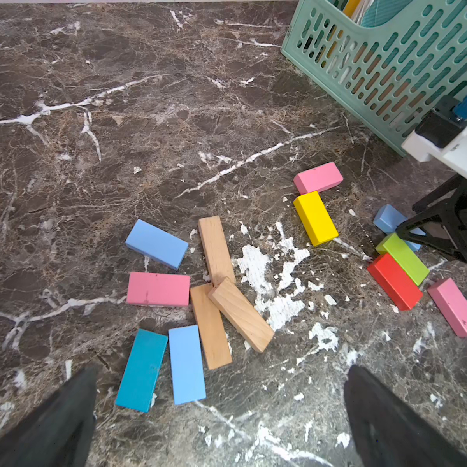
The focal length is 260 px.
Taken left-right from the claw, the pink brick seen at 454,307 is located 28.1 cm to the right.
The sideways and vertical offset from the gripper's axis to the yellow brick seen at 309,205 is 10.9 cm to the right and 3.0 cm down.
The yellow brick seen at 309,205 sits 26.6 cm from the gripper's fingertips.
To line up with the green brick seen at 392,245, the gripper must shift right.
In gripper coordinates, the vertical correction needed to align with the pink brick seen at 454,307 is 12.9 cm down.
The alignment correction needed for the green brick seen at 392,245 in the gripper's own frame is 21.3 cm to the right and 7.3 cm down.
